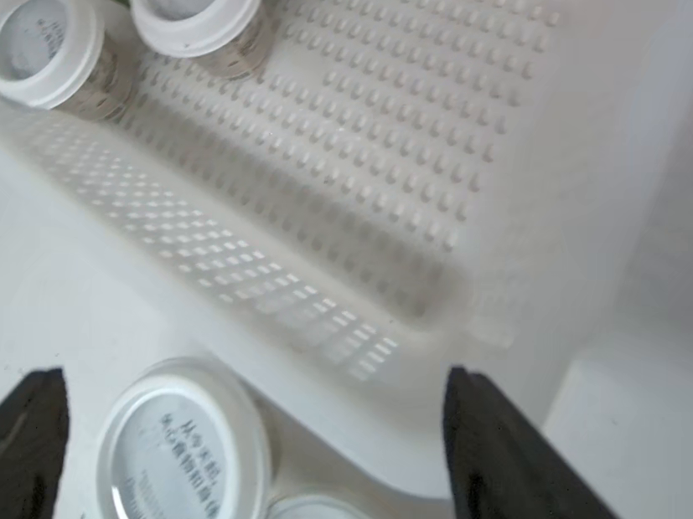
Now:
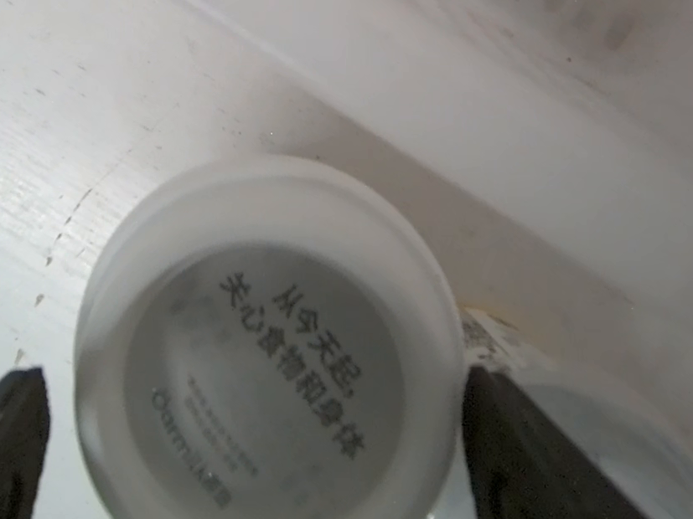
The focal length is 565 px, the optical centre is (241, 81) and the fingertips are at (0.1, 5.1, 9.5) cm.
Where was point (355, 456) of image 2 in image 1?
out of view
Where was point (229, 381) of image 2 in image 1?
[160, 471]
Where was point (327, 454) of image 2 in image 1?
[201, 518]
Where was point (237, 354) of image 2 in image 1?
[164, 456]
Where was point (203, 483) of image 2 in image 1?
out of view
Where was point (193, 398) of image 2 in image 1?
[143, 480]
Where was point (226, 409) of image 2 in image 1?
[157, 487]
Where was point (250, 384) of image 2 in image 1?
[169, 474]
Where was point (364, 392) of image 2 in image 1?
[219, 482]
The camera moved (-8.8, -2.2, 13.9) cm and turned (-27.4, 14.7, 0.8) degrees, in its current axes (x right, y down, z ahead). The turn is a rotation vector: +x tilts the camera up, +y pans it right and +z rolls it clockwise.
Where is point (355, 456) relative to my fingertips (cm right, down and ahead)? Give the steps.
In image 1: out of view, so can't triangulate
Depth by eye: about 10.0 cm
Right of the camera: about 2.0 cm
Down from the camera: about 6.2 cm
Offset = (right, down, depth) - fingertips = (2.0, 6.2, 10.0) - (0.1, 5.1, 9.5) = (1.9, 1.1, 0.5) cm
Between the fingers? maybe
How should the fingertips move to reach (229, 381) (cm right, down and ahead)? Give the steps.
In image 1: (160, 471)
Lens distortion: small, but non-square pixels can throw off triangulation
Depth by eye: about 10.1 cm
Right of the camera: about -0.2 cm
Down from the camera: about 5.0 cm
Offset = (right, down, depth) - fingertips = (-0.2, 5.0, 10.1) - (0.1, 5.1, 9.5) = (-0.3, -0.1, 0.6) cm
Between the fingers? maybe
